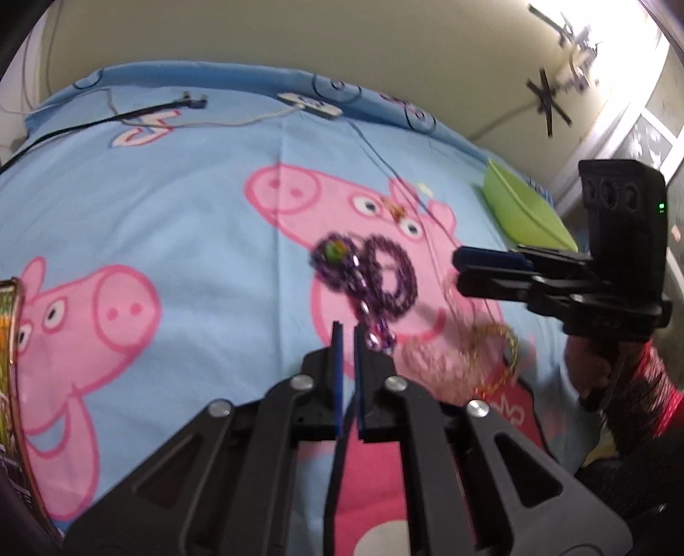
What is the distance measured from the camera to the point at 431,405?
67 mm

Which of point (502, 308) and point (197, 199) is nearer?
point (197, 199)

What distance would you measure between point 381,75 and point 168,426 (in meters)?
0.498

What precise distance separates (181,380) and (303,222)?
0.131 metres

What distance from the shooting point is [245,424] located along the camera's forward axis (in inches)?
2.51

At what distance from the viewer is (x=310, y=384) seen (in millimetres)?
76

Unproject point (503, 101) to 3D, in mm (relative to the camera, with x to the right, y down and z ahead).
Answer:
(333, -358, 394)

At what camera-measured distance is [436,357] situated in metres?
0.157

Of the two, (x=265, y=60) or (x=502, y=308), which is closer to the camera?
(x=502, y=308)

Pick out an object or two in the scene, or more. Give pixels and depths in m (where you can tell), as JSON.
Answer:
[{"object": "gold chain", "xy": [491, 350]}, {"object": "bedsheet", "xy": [179, 205], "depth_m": 0.151}, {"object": "purple necklace", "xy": [376, 278]}]

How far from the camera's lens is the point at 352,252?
0.178m

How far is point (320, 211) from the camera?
0.653 feet

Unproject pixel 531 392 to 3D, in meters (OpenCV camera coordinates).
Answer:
(0.158, 0.104, 0.166)

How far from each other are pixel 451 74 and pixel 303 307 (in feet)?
1.578

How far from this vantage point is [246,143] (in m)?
0.222

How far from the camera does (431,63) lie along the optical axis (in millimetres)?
333

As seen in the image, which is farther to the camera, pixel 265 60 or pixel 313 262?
pixel 265 60

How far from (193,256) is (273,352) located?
0.072 metres
